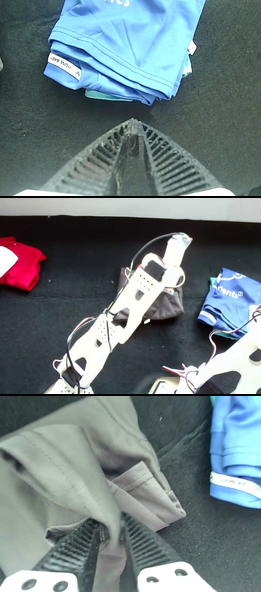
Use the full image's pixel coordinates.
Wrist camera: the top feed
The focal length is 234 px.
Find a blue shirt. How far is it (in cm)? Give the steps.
Position in the image: (131, 31)
Opposite edges: (62, 11), (190, 43)
Span in the image = √((190 - 62)² + (43 - 11)²) = 132 px
Physical span ≈ 16.0 cm
Depth = focal length × physical span / span in the image = 234 × 16.0 / 132 = 28.4 cm
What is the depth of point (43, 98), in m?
0.28
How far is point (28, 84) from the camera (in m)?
0.28
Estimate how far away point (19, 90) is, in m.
0.28
